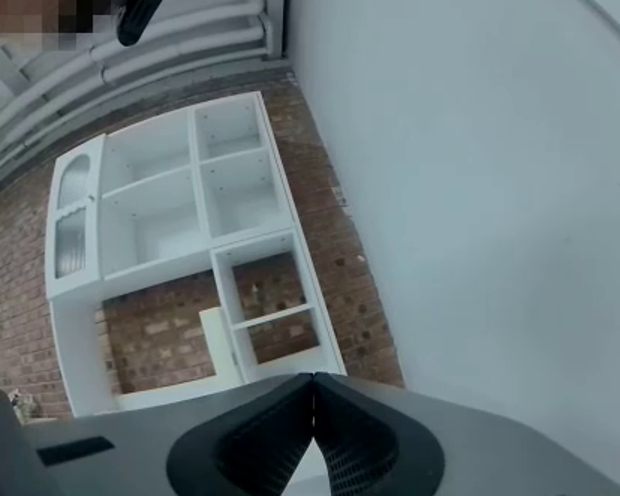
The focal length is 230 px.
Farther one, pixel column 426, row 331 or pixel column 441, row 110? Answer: Pixel column 426, row 331
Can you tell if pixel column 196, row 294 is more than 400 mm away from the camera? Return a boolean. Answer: True
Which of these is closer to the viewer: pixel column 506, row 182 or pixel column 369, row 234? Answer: Pixel column 506, row 182
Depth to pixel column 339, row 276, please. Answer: Roughly 976 mm
